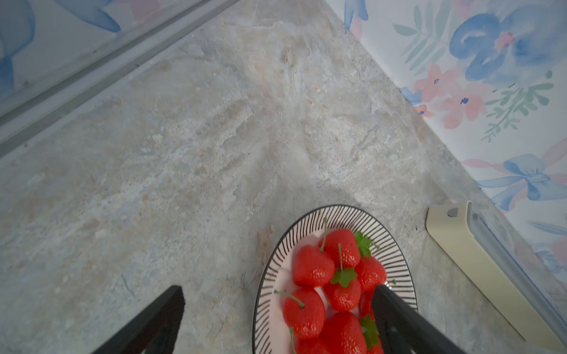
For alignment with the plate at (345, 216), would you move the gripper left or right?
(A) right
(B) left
(A) right
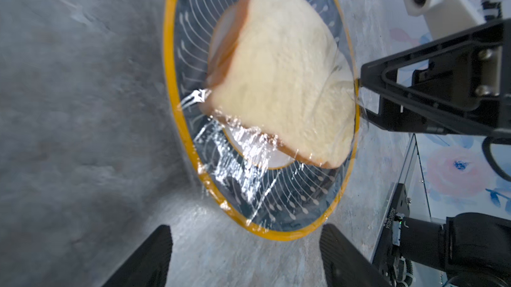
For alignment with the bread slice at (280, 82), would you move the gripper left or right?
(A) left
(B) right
(B) right
